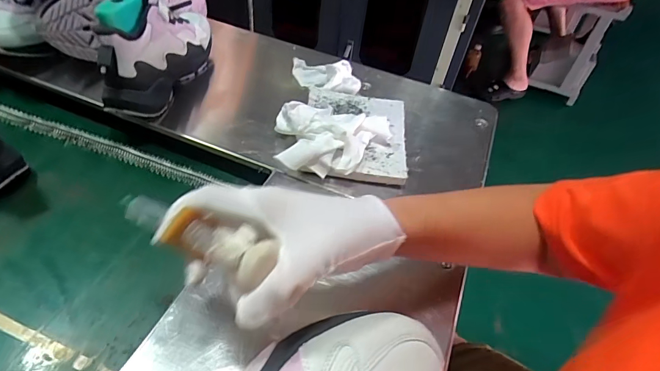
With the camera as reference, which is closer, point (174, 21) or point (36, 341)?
point (36, 341)

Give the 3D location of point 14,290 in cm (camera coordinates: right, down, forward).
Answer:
(-30.1, 10.0, 37.3)

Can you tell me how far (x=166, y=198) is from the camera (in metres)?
0.48

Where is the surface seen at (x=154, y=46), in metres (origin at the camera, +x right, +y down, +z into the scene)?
(-0.211, -0.167, 0.475)

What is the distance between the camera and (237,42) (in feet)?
2.29

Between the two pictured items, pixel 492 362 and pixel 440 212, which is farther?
pixel 492 362

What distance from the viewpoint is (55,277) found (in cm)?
39.2

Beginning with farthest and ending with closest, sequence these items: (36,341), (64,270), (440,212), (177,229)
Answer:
(64,270), (36,341), (440,212), (177,229)

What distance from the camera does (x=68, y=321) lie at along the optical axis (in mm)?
358

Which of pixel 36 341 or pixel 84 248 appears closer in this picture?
pixel 36 341

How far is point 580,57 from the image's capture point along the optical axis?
6.350 feet

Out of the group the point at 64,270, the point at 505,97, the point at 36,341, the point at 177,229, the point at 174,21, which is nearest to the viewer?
the point at 177,229

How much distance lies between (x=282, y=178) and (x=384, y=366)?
10.62 inches

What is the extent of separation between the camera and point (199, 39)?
57.4 cm

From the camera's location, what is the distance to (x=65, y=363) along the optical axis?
0.33 meters

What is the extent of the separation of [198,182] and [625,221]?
16.73 inches

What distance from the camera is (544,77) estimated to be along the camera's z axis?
6.579 feet

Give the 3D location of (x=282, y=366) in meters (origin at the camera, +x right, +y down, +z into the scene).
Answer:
(-0.029, 0.110, 0.242)

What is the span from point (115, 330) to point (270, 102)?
1.634ft

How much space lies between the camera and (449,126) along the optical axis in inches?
22.86

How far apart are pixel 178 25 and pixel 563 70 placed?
1982 mm

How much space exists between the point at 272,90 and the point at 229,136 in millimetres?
268

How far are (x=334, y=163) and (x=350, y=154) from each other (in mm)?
22
